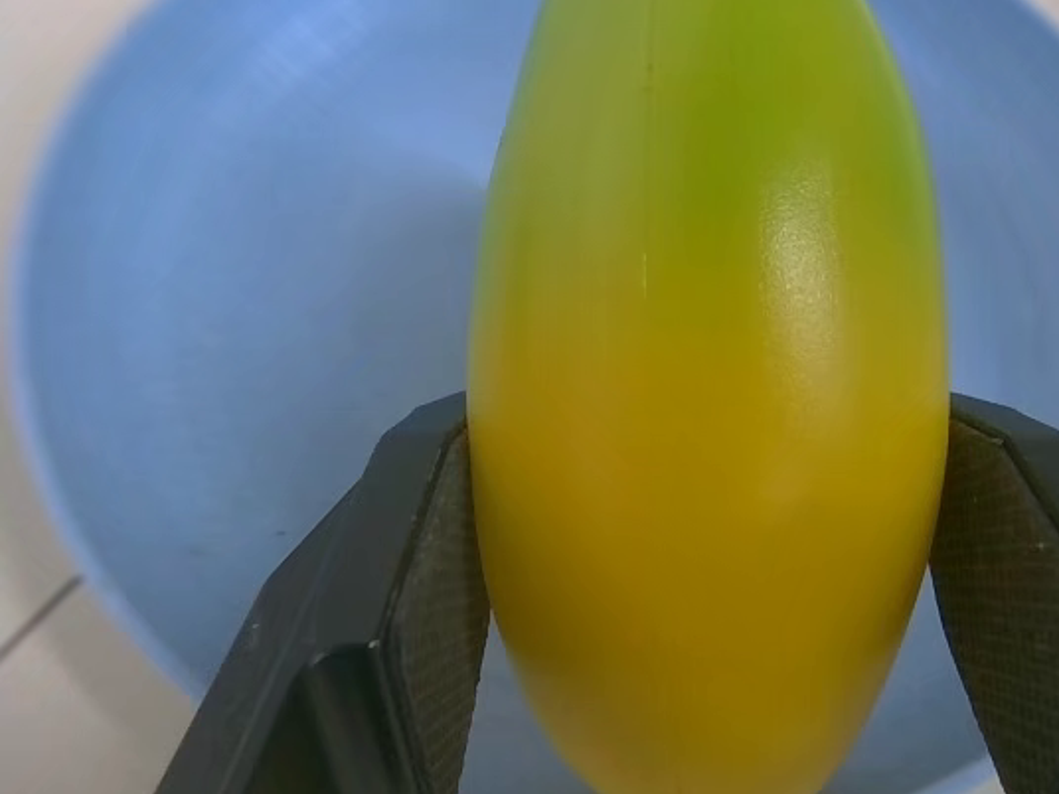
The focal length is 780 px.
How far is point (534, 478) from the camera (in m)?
0.071
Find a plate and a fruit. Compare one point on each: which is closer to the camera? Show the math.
Plate: at (247, 253), depth ~ 14.2 cm
Fruit: at (708, 368), depth ~ 6.7 cm
Depths: 6.7 < 14.2
Answer: fruit
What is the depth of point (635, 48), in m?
0.071
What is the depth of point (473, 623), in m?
0.080
